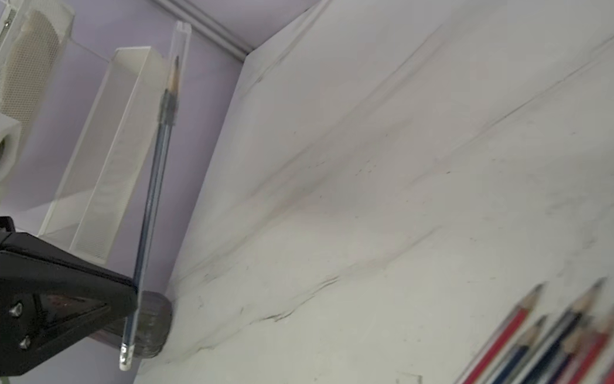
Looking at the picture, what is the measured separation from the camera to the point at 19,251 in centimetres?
20.5

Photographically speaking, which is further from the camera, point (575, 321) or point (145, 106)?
point (145, 106)

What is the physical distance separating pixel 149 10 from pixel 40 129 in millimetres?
303

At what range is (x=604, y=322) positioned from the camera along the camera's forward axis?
0.676 feet

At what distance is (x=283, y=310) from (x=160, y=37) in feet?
1.987

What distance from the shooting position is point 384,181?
364 millimetres

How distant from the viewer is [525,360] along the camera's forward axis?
223mm

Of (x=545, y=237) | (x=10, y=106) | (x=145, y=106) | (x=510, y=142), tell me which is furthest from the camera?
(x=145, y=106)

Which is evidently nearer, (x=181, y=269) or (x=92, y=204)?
(x=92, y=204)

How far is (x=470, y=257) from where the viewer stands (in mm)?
274

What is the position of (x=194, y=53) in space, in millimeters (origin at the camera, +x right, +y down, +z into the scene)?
(-239, -268, 812)

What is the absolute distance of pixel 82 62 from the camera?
67.4cm

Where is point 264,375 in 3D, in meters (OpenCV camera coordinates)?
(-0.045, 0.174, 0.389)

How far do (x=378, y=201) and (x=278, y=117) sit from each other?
0.913 ft

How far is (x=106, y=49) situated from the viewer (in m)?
0.710

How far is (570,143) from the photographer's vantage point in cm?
25.5

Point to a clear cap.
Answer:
[180,45]

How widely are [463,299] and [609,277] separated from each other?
75mm
